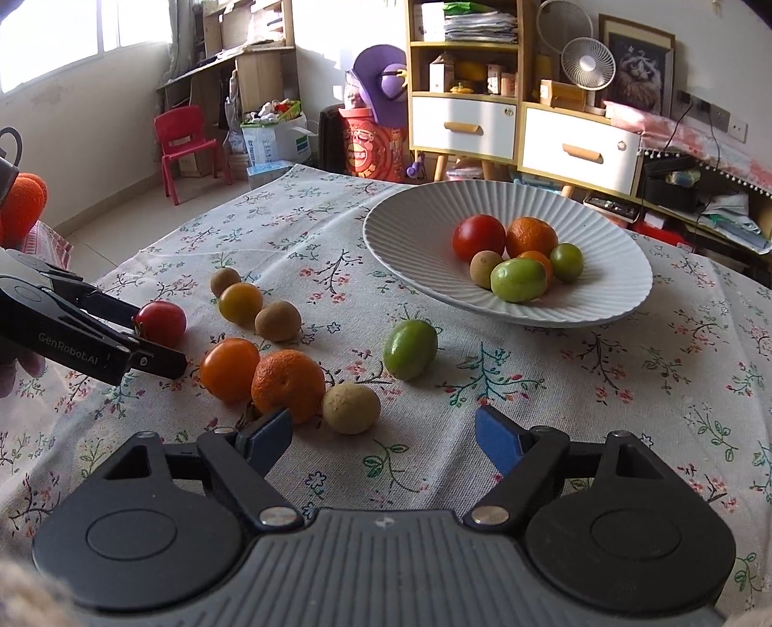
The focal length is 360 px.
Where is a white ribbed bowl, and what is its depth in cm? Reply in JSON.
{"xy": [408, 229], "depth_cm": 25.9}
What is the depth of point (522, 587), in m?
0.038
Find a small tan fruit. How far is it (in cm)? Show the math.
Position in the image: (277, 323)
Endpoints: (278, 301), (278, 341)
Apparent size = 341 - 301 = 40 px
Real size ≈ 2.4 cm
Distance = focal length * real size / apparent size = 360 * 2.4 / 40 = 21.6 cm
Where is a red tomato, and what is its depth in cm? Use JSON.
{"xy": [478, 234], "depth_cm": 23.9}
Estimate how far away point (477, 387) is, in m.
0.177
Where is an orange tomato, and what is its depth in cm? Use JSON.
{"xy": [226, 373], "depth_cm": 17.1}
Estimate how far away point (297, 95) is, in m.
1.519
